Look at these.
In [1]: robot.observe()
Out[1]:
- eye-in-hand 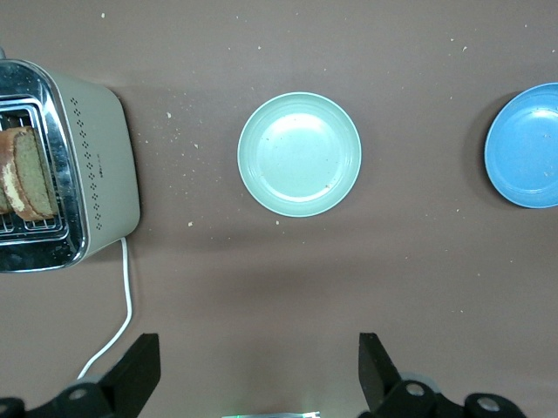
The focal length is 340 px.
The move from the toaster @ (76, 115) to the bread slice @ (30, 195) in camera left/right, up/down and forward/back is 24mm to the left, 100mm down and 43mm back.
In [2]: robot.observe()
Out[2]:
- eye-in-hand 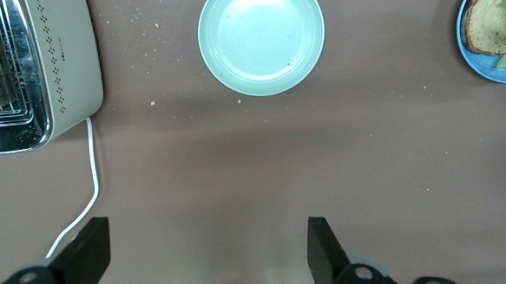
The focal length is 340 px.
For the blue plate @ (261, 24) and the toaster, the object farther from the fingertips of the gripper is the blue plate.
